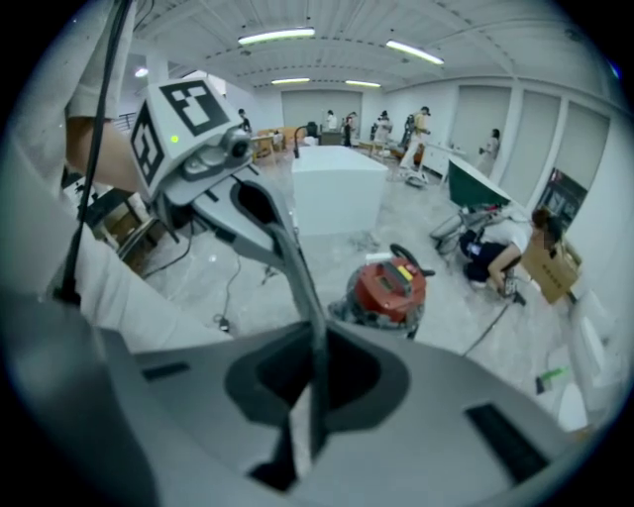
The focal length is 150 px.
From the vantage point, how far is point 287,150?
474.7 centimetres

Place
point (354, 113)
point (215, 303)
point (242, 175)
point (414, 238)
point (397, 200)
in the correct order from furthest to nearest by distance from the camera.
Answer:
point (354, 113)
point (397, 200)
point (414, 238)
point (215, 303)
point (242, 175)

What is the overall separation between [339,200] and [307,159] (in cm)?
47.5

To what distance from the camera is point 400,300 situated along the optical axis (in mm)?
410

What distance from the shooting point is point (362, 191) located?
42.71 inches

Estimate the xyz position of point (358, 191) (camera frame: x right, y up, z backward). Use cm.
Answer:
(28.6, 44.6, -108.3)

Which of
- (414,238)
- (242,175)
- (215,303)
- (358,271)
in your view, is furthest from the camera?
(414,238)

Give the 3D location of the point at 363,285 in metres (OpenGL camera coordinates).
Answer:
(0.134, -0.115, -0.456)

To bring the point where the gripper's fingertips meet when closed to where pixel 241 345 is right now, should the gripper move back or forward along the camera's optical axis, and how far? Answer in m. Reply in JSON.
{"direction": "back", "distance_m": 0.046}

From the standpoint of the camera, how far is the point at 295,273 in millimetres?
127

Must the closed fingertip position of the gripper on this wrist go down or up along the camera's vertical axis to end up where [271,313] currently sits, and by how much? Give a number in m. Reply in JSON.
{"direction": "down", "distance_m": 0.325}

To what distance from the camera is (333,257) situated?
3.714 feet

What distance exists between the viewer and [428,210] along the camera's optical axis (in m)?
1.70

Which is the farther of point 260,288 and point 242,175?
point 260,288

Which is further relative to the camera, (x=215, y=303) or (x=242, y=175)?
(x=215, y=303)

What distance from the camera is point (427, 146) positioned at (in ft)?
10.03

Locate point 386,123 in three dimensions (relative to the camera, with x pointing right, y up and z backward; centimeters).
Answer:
(217.6, 417.8, -379.7)

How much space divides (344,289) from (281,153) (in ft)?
17.30

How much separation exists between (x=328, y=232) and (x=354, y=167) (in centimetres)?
58.3

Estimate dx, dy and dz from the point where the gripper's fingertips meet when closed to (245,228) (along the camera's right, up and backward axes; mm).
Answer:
(-59, 72, -14)

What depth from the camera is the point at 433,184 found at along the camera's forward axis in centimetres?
254.7

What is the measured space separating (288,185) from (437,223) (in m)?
2.22

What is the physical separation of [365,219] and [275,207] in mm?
1226

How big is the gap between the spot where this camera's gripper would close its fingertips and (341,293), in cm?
84.9

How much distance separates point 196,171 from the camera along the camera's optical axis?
0.09m

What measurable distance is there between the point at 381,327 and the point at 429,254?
3.412ft

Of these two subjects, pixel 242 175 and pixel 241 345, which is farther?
pixel 242 175
